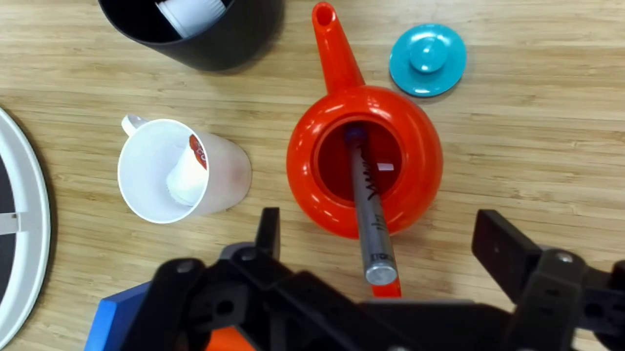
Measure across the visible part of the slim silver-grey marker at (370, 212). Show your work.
True span: about 1.3 cm
Endpoints: (356, 215), (382, 211)
Apparent span = sqrt((382 - 356)^2 + (215 - 211)^2) = 26 px
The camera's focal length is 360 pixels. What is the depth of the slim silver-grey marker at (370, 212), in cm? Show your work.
Distance = focal length * true span / apparent span = 360 * 1.3 / 26 = 18.0 cm
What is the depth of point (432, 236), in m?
0.281
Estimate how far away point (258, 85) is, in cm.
32.1
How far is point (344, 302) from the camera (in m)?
0.087
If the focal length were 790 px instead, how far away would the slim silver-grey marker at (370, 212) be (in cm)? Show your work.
Distance = focal length * true span / apparent span = 790 * 1.3 / 26 = 39.5 cm
